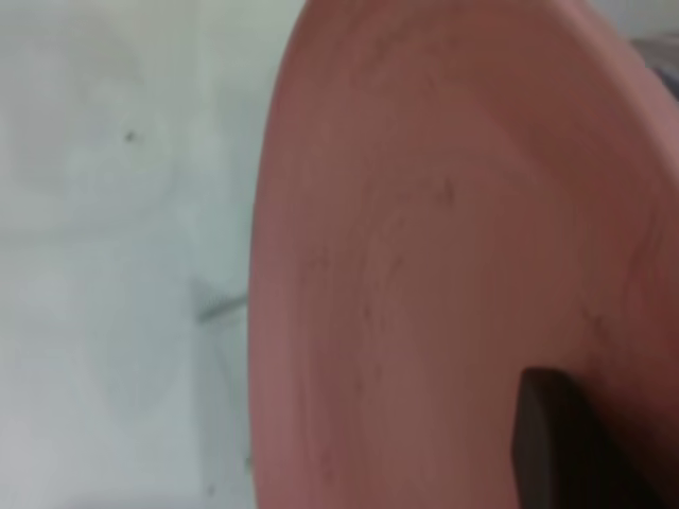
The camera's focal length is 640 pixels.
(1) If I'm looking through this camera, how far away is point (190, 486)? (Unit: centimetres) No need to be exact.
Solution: ~35 cm.
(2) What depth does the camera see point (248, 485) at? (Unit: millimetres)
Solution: ~363 mm.
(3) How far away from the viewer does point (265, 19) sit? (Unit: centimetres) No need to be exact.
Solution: ~46 cm.
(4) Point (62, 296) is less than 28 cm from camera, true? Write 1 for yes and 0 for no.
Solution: 0
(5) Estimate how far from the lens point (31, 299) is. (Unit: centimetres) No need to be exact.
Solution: ~35 cm.
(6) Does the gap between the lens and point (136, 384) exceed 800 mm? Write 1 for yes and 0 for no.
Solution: 0
